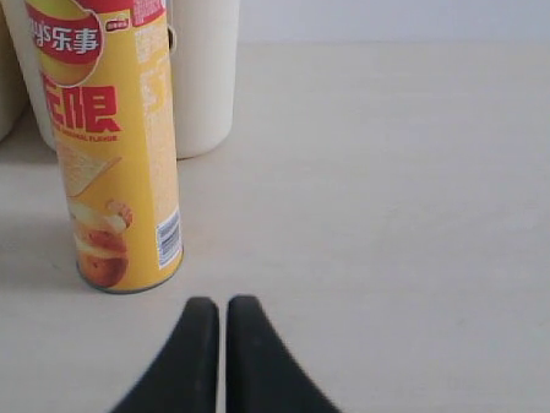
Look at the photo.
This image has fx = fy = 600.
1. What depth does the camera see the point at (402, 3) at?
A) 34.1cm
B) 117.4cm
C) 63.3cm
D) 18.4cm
C
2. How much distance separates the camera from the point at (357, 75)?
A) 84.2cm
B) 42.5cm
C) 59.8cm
C
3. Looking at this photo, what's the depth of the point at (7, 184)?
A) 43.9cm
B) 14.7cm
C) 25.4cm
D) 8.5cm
A
